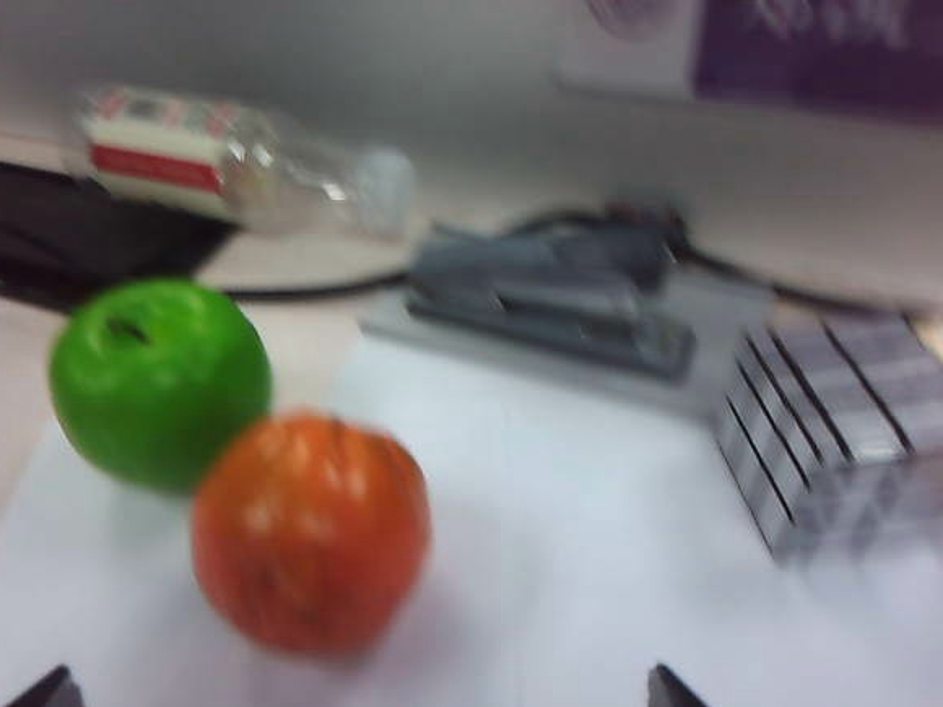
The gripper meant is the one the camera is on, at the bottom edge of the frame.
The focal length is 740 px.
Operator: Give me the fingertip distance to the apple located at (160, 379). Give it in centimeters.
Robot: 19.5 centimeters
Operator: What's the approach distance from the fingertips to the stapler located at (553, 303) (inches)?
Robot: 9.8 inches
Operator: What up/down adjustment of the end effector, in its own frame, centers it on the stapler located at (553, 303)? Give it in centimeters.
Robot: 6.3 centimeters down
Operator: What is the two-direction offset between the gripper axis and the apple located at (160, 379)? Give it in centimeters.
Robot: 9.2 centimeters left, 5.4 centimeters down
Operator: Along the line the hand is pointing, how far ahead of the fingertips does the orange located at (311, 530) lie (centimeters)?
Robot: 9.5 centimeters
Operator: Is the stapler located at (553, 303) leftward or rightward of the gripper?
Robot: Right
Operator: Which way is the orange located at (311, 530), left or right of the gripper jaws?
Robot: Left
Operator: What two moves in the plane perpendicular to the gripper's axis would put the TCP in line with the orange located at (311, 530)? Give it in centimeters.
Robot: 2.7 centimeters left, 6.2 centimeters down
